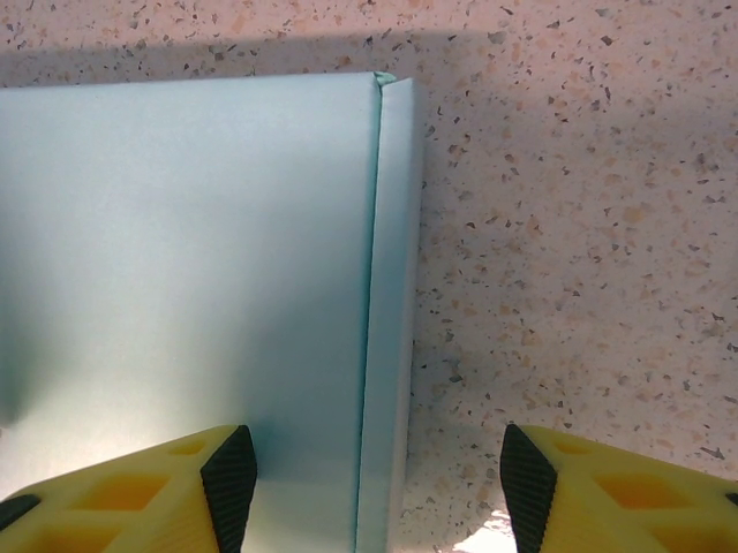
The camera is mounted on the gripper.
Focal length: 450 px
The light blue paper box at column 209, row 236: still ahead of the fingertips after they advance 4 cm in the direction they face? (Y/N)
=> N.
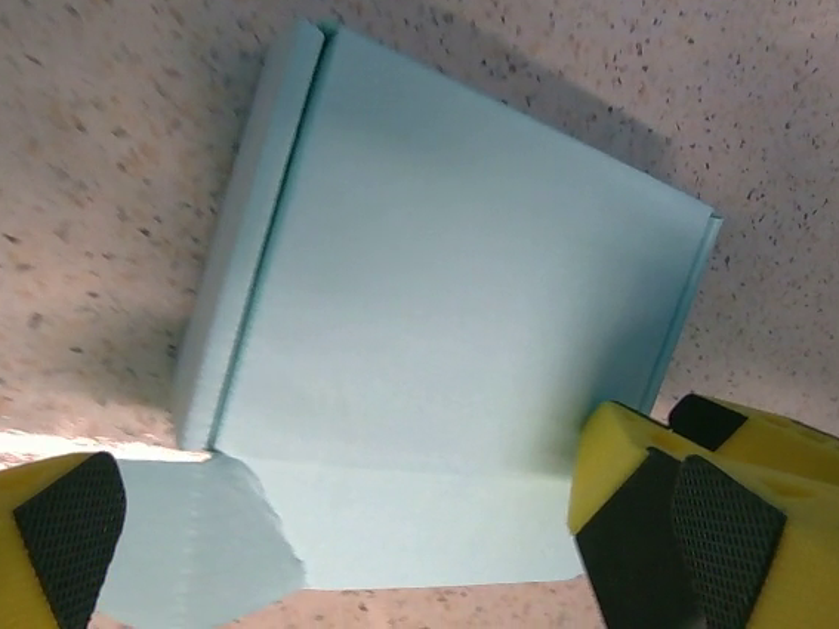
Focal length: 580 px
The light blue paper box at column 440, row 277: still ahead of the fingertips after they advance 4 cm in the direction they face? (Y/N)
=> Y.
